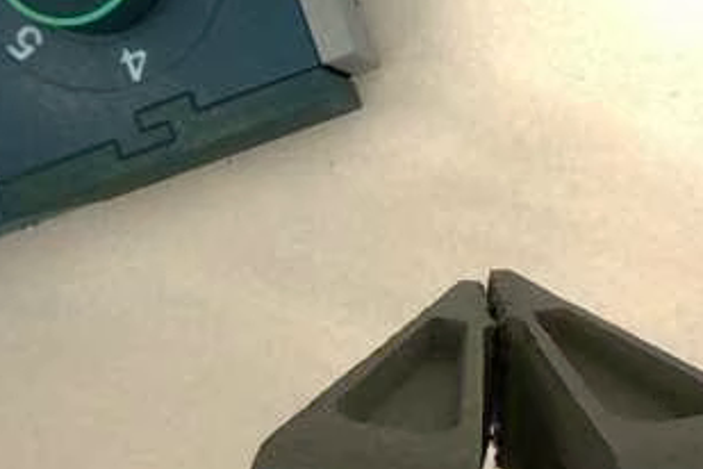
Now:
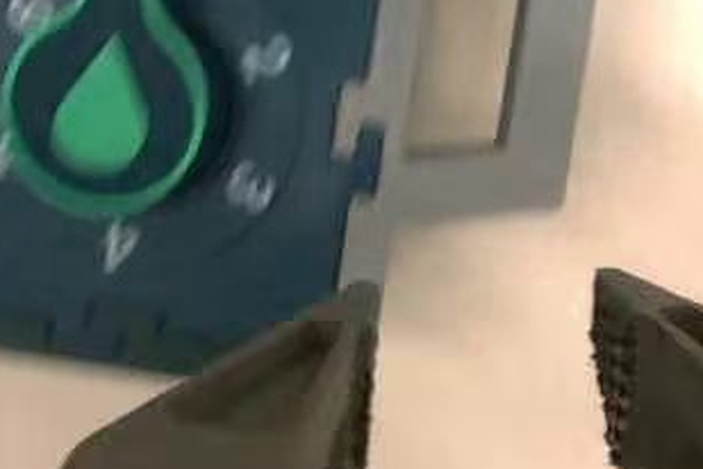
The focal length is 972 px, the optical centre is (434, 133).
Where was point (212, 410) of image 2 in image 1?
on the gripper
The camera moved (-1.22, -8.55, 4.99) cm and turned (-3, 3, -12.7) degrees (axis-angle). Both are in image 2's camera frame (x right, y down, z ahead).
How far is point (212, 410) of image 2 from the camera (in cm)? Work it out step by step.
Same point in image 1: it moves with the camera, so can't triangulate
Estimated depth ≈ 9.0 cm
